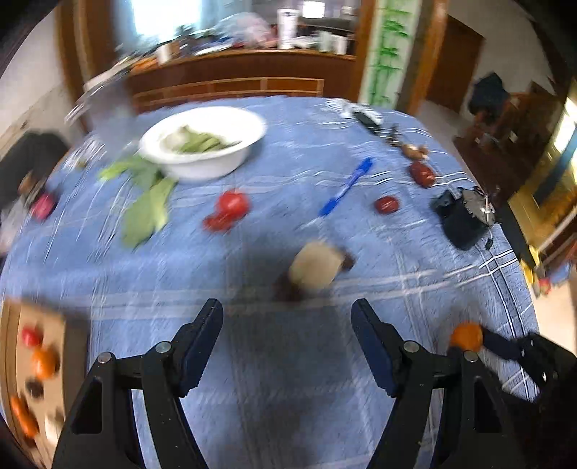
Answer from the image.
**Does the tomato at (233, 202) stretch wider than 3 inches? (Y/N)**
N

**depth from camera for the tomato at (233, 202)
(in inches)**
Maybe 8 inches.

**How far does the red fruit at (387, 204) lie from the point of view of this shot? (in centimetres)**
About 23 centimetres from the camera.

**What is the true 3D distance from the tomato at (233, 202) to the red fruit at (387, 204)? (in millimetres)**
Around 165 millimetres.

